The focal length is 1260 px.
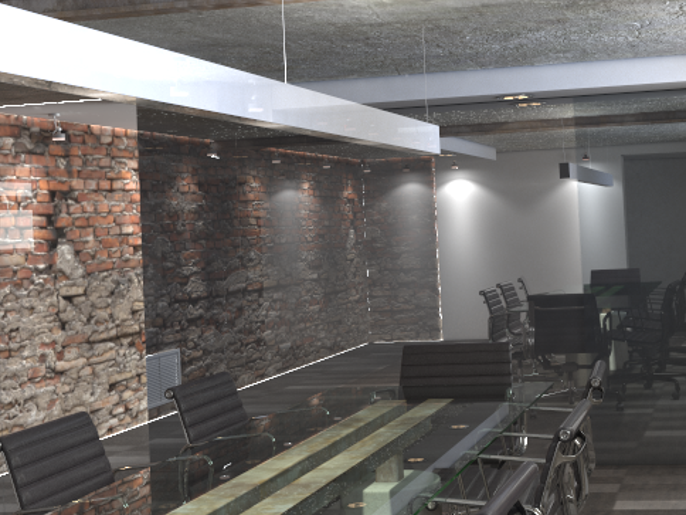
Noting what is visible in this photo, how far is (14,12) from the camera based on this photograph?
2.14 meters

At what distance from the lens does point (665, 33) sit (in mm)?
5450

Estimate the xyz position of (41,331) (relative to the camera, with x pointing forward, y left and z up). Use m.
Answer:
(6.55, 1.49, -0.36)

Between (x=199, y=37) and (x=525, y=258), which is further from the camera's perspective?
(x=525, y=258)

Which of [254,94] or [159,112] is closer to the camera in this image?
[254,94]

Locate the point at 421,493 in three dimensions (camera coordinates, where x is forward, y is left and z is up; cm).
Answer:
(304, -19, -56)

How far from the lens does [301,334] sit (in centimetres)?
731

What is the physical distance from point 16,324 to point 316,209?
1791mm

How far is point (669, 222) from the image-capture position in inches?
261

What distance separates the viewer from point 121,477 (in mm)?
7292

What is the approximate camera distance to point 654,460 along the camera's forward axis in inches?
264

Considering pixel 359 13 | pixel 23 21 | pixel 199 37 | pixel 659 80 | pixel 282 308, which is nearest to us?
pixel 23 21

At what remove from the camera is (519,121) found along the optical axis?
6.88 m

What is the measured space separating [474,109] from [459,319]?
46.2 inches

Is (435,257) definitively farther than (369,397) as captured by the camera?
Yes

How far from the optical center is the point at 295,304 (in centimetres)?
731

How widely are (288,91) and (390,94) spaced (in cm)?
336

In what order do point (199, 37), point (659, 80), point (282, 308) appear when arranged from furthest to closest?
point (282, 308)
point (659, 80)
point (199, 37)

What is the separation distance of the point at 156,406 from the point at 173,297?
65cm

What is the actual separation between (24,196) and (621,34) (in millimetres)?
3038

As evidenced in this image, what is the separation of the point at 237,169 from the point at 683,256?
261cm

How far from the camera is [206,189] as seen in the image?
7.46 metres

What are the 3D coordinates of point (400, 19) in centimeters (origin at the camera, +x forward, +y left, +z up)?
(485, -22, 92)
